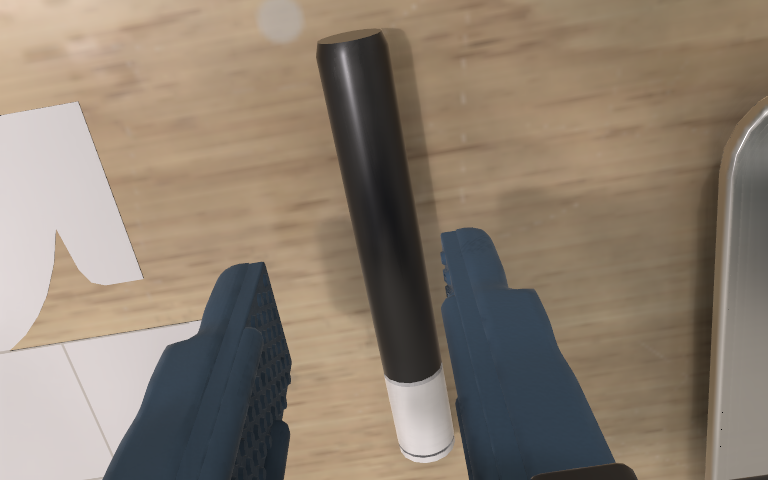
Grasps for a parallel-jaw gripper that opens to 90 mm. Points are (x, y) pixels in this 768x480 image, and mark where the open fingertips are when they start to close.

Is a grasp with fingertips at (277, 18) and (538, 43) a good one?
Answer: No

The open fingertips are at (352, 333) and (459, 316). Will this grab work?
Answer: Yes

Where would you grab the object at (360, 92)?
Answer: [[321, 272], [466, 248]]

